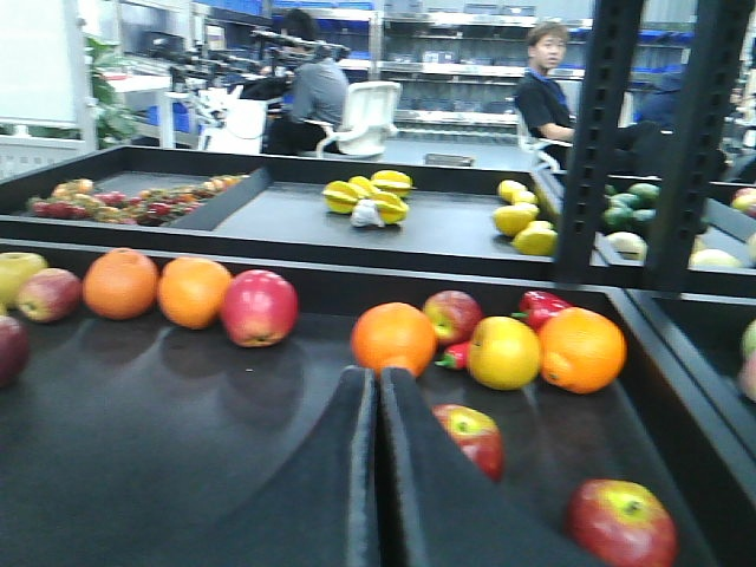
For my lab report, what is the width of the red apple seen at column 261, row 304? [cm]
Approximately 9.4 cm.
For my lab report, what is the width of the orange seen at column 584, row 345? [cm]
Approximately 9.0 cm.
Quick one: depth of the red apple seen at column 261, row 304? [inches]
It's 27.8 in away.
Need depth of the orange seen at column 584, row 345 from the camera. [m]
It's 0.641 m away.
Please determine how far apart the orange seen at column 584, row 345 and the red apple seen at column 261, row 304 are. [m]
Best guess: 0.374 m.
